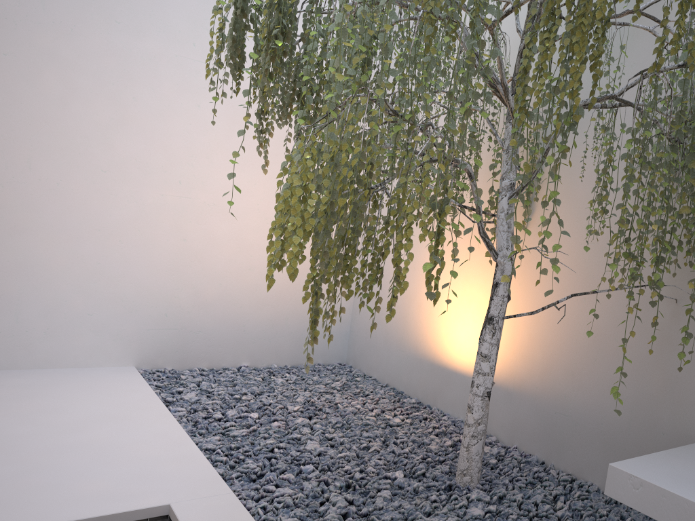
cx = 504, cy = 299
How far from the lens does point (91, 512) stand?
6.17 feet

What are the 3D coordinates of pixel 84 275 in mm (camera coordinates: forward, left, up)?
(3456, 2569, 145)

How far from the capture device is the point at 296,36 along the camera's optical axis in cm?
209

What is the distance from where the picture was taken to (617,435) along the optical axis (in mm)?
2652

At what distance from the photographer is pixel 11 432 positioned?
2.43m

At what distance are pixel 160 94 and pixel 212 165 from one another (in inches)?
19.9

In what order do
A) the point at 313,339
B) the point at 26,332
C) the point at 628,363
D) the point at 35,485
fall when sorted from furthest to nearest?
the point at 26,332 > the point at 628,363 > the point at 35,485 > the point at 313,339

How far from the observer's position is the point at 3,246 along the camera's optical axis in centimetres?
319

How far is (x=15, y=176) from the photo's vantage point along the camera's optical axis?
319cm

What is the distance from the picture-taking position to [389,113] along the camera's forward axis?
1709 mm

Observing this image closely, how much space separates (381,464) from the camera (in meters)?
2.67

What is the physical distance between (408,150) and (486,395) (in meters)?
1.20

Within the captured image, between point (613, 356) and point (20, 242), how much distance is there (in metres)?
3.37

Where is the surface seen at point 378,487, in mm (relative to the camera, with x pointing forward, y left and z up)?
(2409, 533, -795)

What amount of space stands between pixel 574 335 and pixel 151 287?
2788 millimetres

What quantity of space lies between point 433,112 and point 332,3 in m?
1.42

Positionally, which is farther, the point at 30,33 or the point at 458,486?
the point at 30,33

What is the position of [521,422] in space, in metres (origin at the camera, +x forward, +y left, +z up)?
(3.13, -0.09, -0.68)

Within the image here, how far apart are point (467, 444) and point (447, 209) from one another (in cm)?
134

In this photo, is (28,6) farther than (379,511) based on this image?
Yes

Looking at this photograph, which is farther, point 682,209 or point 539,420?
point 539,420

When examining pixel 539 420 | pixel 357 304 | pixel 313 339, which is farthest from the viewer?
pixel 357 304

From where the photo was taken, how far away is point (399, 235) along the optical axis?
154 cm
